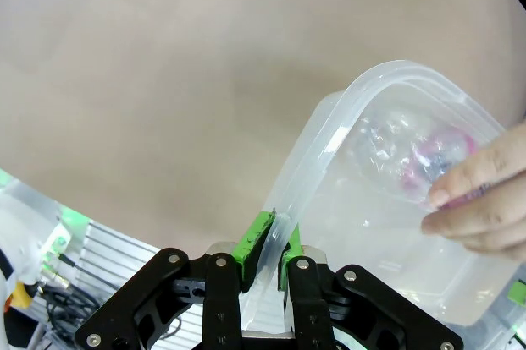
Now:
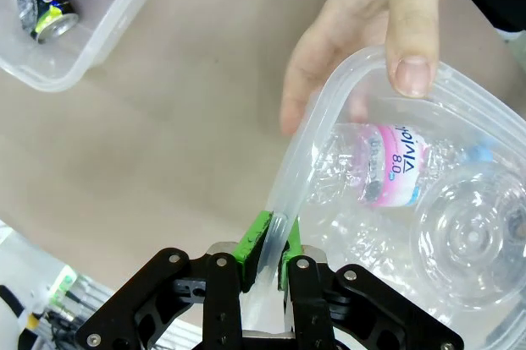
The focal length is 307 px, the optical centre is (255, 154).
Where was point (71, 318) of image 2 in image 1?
[66, 285]
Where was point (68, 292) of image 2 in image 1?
[61, 256]
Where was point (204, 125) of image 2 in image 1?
[211, 18]
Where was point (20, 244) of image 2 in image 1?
[9, 200]
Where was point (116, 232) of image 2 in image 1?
[115, 149]
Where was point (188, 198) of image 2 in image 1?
[195, 98]
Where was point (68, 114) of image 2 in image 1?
[68, 22]
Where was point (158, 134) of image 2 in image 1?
[163, 31]
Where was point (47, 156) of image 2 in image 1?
[43, 71]
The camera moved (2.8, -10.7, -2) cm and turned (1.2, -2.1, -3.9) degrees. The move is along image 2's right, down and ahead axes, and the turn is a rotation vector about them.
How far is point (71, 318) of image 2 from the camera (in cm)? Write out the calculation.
Same point in image 1: (66, 285)
Lens distortion: too large to triangulate
Depth by eye ≈ 48.0 cm
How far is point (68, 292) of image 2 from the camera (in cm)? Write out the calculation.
Same point in image 1: (61, 256)
Lens distortion: too large to triangulate
Depth by eye ≈ 49.0 cm
